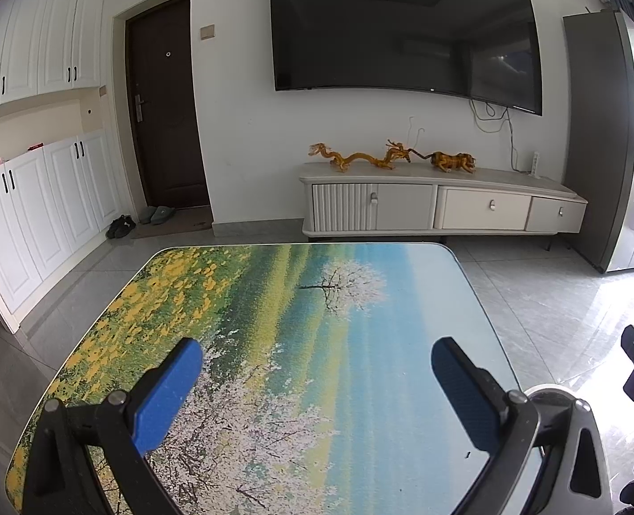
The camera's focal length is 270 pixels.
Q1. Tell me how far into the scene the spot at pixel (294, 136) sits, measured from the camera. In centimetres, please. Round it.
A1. The depth is 133 centimetres.

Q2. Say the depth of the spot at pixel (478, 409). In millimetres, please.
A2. I'd estimate 61 millimetres.

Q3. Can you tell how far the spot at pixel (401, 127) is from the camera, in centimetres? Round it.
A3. About 127 centimetres.

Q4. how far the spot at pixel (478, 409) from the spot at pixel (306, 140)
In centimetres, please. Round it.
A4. Around 144 centimetres.

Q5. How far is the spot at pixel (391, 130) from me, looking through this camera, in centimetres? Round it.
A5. Maybe 128 centimetres.

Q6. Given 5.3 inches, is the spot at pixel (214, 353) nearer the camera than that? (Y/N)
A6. N

